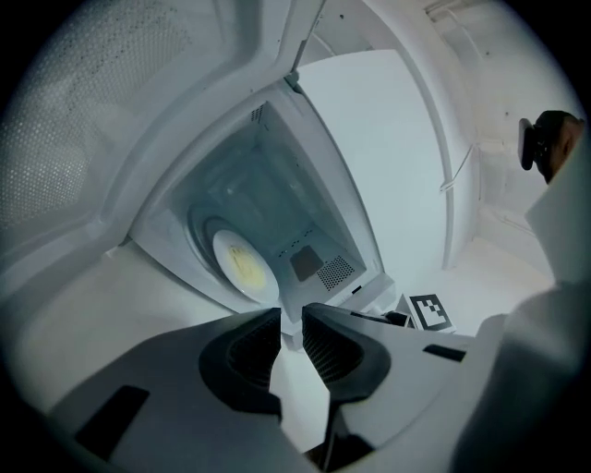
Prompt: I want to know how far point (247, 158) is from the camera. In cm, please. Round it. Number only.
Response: 33

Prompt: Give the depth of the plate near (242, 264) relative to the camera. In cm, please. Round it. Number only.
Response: 23

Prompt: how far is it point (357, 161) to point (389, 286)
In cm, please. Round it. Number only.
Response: 57

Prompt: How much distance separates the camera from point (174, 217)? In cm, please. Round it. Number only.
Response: 16

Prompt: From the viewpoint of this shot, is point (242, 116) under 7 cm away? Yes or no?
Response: No.

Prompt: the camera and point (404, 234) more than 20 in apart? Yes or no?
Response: Yes.

